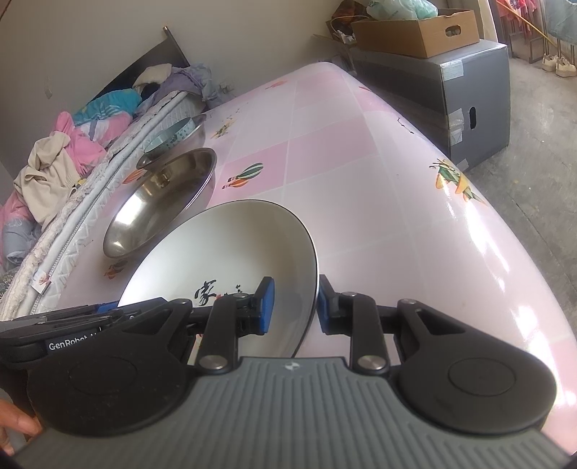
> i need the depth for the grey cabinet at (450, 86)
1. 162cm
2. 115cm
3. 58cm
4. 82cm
3
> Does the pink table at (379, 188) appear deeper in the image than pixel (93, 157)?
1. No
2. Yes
1
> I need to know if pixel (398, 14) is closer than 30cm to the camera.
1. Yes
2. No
2
